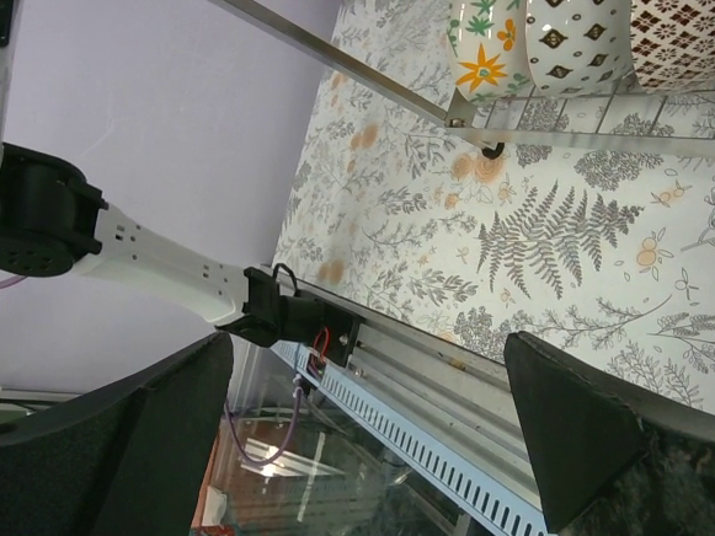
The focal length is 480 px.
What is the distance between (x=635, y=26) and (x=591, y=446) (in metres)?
0.224

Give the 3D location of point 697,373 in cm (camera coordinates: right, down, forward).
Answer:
(20.7, 6.4, 28.3)

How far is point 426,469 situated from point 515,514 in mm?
107

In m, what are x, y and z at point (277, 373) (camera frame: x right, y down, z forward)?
(-0.131, 0.173, 0.792)

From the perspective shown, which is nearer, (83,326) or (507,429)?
(507,429)

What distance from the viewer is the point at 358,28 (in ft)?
2.652

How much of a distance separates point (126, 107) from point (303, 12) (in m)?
0.372

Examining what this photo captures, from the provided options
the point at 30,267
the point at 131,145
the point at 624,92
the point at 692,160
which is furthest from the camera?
the point at 131,145

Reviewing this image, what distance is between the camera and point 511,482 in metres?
0.374

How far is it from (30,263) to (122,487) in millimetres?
407

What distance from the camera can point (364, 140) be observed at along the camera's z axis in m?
0.707

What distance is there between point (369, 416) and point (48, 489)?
507mm

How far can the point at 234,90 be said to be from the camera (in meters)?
0.881

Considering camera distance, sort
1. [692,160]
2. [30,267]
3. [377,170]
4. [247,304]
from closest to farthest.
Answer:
[692,160], [30,267], [247,304], [377,170]

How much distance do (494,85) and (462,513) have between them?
354 mm

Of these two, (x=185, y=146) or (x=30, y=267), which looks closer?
(x=30, y=267)

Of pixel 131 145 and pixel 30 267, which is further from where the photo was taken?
pixel 131 145

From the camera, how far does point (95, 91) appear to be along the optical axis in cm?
78.0

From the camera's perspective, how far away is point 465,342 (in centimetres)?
45.1

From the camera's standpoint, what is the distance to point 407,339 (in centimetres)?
52.5

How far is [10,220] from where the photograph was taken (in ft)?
1.268

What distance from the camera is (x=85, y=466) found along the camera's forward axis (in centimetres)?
7.4

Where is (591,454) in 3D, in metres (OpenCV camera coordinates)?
(0.045, 0.036, 0.090)
